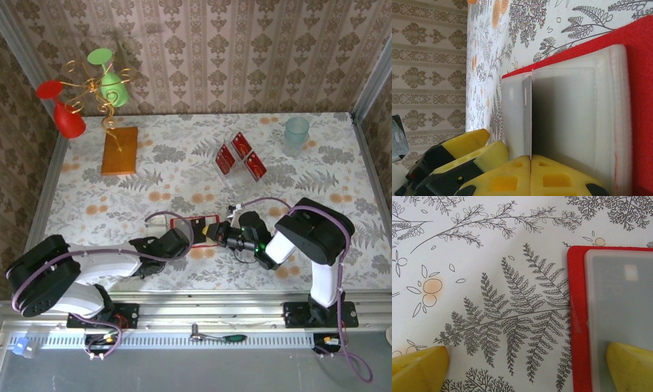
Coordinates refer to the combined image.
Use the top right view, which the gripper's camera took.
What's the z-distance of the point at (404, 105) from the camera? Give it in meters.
roughly 0.580 meters
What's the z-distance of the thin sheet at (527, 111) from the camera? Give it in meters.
roughly 0.118 meters
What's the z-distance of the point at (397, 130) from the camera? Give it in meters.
roughly 0.176 meters
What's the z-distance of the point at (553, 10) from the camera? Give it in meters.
roughly 0.113 meters
